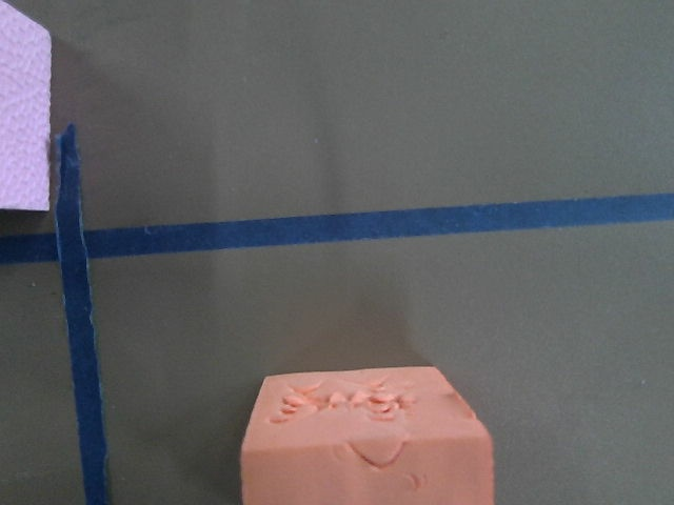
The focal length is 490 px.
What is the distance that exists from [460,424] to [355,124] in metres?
0.103

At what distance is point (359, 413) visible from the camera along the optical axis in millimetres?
135

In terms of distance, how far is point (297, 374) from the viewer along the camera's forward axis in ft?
0.571

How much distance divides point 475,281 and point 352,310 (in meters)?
0.046

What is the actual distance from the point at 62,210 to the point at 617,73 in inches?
7.88

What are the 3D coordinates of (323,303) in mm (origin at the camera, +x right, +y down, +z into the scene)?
(-5, 17, 174)

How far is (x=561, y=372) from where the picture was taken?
18.0 cm

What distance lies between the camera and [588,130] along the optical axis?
174mm

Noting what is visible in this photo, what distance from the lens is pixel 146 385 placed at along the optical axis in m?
0.173

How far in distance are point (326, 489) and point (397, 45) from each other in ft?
0.463

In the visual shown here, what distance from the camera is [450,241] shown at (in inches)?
6.88

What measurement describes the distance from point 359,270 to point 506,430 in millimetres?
81

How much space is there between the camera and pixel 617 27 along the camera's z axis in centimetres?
17.2

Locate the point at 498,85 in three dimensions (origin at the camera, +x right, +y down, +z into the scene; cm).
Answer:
(5.7, -5.9, 17.2)

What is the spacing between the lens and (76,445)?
0.173 meters

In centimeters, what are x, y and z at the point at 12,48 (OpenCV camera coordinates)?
(-9.5, -6.0, 14.2)

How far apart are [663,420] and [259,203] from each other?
0.559 feet

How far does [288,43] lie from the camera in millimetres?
167
